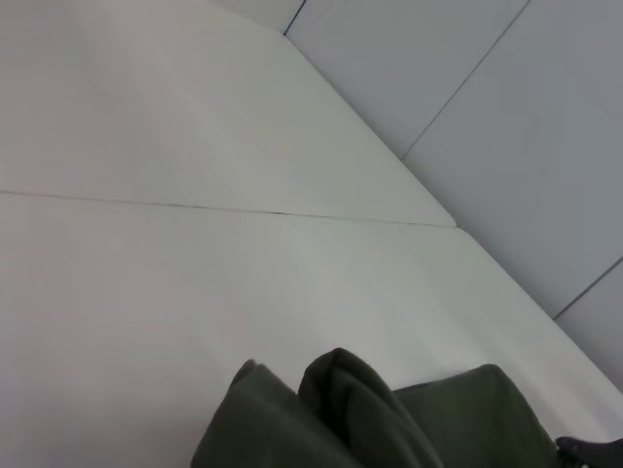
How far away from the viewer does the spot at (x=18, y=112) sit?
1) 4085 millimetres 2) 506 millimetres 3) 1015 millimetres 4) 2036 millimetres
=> 2)
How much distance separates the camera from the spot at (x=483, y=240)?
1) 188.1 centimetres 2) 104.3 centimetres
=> 2)
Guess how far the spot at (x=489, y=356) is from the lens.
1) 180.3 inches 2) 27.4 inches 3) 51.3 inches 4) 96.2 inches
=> 2)
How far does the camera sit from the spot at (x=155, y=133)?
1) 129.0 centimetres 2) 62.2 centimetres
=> 2)
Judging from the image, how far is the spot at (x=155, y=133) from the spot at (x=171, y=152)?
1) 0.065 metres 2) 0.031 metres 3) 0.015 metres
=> 2)
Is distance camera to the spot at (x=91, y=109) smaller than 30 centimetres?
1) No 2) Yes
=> 1)
